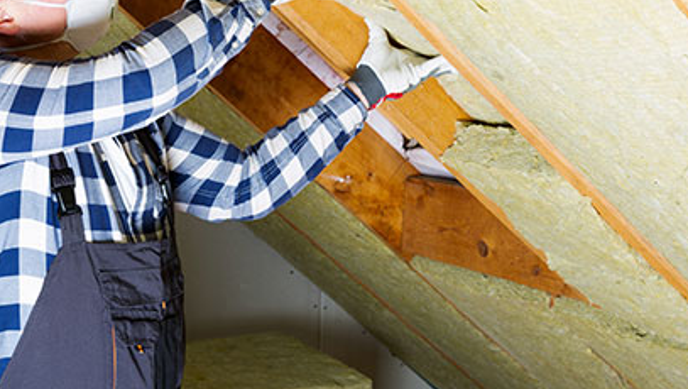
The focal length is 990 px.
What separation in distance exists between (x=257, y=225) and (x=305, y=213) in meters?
0.66

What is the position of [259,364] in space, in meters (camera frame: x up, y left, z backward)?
(-0.55, 0.27, -3.27)

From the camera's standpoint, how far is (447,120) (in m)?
2.03

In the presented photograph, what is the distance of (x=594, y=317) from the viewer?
224 cm

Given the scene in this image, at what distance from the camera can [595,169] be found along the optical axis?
1649 millimetres

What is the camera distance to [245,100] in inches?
95.7

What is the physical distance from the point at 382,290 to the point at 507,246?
36.3 inches

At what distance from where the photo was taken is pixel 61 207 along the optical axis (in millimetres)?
1668

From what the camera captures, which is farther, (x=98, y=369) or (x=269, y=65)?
(x=269, y=65)

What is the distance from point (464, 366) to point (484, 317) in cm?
75

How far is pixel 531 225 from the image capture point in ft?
6.69

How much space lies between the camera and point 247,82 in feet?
7.96

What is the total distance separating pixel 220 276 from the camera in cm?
367

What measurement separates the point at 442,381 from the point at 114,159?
2.39 m

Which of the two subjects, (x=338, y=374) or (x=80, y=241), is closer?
(x=80, y=241)

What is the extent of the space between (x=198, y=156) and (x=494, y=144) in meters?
0.59

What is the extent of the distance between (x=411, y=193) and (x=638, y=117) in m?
1.16

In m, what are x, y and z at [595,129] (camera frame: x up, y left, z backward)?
(0.10, -0.39, -1.52)

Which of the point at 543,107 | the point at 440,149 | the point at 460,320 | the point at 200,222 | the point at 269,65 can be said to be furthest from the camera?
the point at 200,222

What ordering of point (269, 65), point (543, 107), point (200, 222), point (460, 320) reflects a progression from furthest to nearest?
point (200, 222)
point (460, 320)
point (269, 65)
point (543, 107)

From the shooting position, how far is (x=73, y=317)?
167cm

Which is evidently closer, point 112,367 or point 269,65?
point 112,367

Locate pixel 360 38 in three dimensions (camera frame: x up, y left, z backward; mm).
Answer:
(314, -34, -1978)
